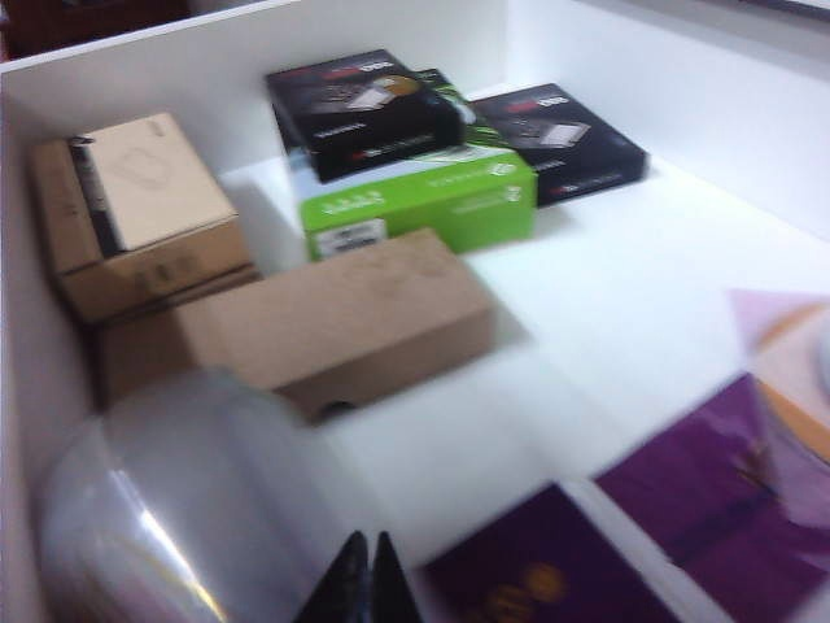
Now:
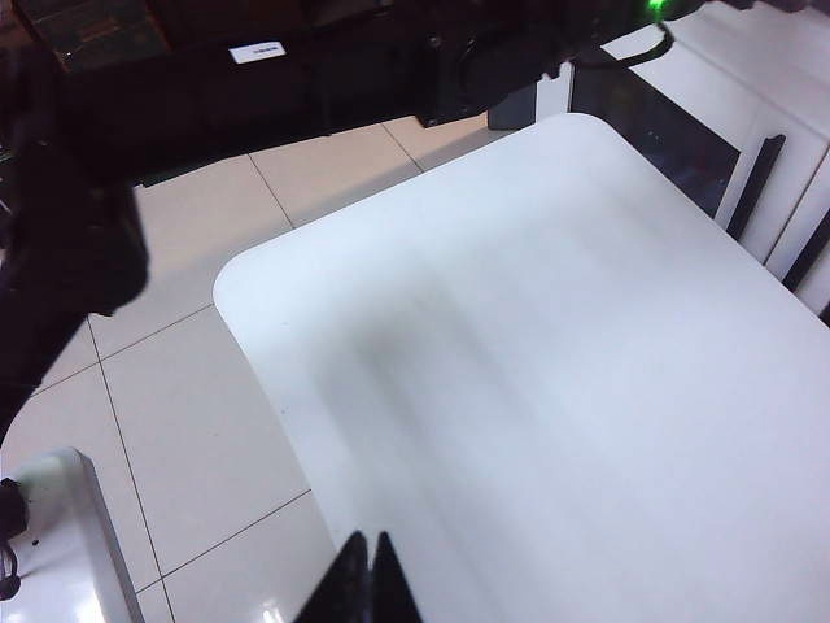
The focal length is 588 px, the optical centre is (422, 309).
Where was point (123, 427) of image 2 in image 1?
out of view
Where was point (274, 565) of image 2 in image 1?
out of view
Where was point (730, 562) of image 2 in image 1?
out of view
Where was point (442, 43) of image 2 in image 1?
moved
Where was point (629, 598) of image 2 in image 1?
out of view
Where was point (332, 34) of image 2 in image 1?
moved
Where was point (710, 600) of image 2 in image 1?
out of view
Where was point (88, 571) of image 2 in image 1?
out of view
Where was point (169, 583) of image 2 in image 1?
out of view
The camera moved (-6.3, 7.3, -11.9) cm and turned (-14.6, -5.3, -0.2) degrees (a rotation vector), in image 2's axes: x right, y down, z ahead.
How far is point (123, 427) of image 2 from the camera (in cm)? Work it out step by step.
In image 1: out of view, so can't triangulate
Estimated depth: about 141.4 cm
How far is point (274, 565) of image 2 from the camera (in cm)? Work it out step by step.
In image 1: out of view, so can't triangulate
Estimated depth: about 119.6 cm
